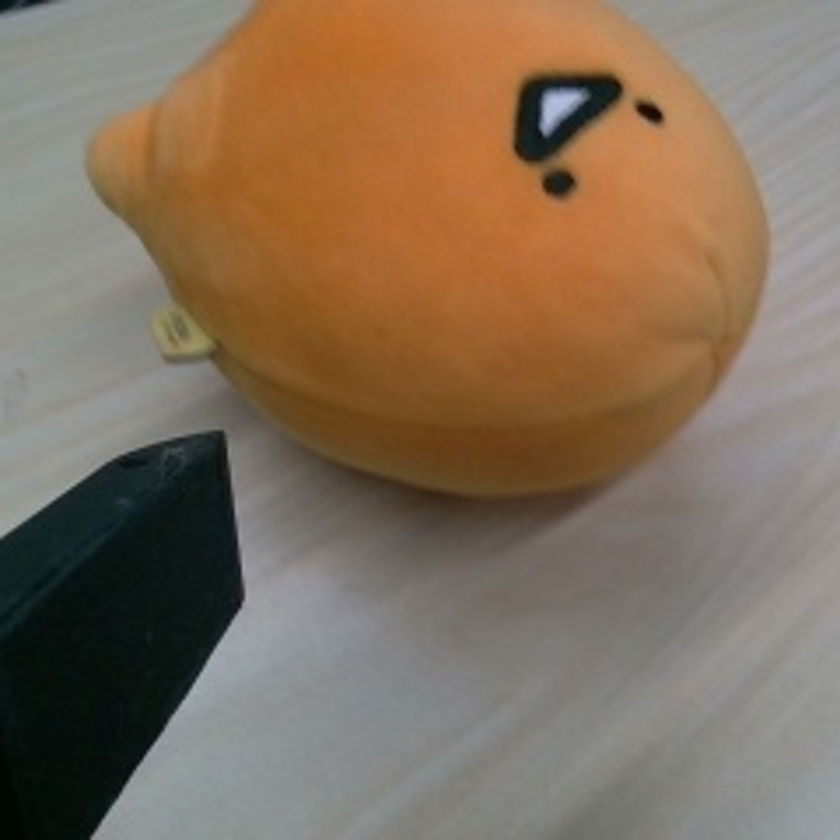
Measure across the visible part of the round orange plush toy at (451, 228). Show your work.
Physical size ≈ 10.7 cm
Edge pixels: (250, 393), (663, 57)
Apparent size = √((663 − 250)² + (393 − 57)²) = 532 px
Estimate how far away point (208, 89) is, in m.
0.146
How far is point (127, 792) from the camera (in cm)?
15.4
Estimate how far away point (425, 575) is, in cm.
18.5
